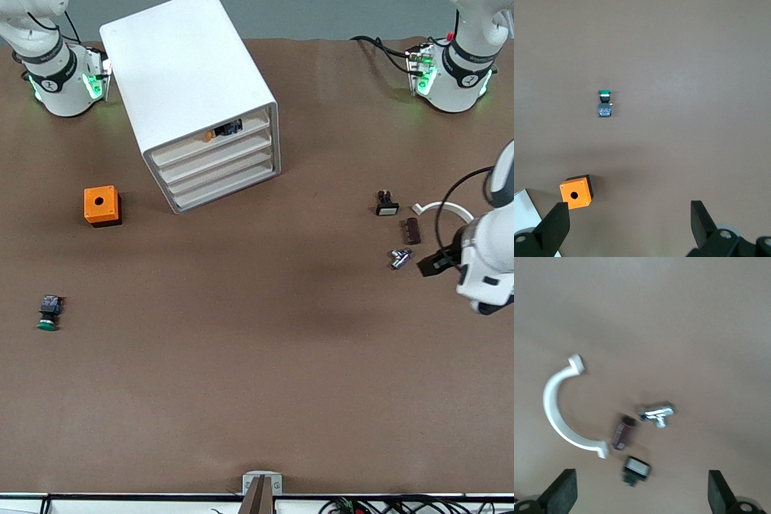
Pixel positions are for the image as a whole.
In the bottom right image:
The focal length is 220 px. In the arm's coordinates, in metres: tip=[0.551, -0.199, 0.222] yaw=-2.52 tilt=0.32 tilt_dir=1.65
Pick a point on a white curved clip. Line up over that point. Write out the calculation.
White curved clip: at (554, 418)
Where the gripper would land: (672, 386)
Offset right in the picture ≈ -0.225 m
Offset up in the picture ≈ -0.067 m
Picture right, in the arm's axes = (cos(yaw), sin(yaw)) = (cos(-2.52), sin(-2.52)) = (-0.813, -0.582)
Picture up, in the arm's axes = (-sin(yaw), cos(yaw)) = (0.582, -0.813)
Move = offset right × picture right + offset up × picture up = -0.225 × (-0.813, -0.582) + (-0.067) × (0.582, -0.813) = (0.144, 0.185) m
New position = tip + move = (0.551, -0.199) + (0.144, 0.185) = (0.695, -0.014) m
Length of the move = √(0.144² + 0.185²) = 0.234 m
Lined up to begin with (within 0.02 m)? 0.234 ≥ 0.02, so no
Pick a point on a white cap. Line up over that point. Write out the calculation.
White cap: at (636, 469)
Where the gripper would land: (672, 386)
Offset right in the picture ≈ -0.068 m
Offset up in the picture ≈ -0.163 m
Picture right, in the arm's axes = (cos(yaw), sin(yaw)) = (cos(-2.52), sin(-2.52)) = (-0.813, -0.582)
Picture up, in the arm's axes = (-sin(yaw), cos(yaw)) = (0.582, -0.813)
Move = offset right × picture right + offset up × picture up = -0.068 × (-0.813, -0.582) + (-0.163) × (0.582, -0.813) = (-0.040, 0.172) m
New position = tip + move = (0.551, -0.199) + (-0.040, 0.172) = (0.511, -0.027) m
Length of the move = √((-0.040)² + 0.172²) = 0.177 m
Lined up to begin with (within 0.02 m)? 0.177 ≥ 0.02, so no
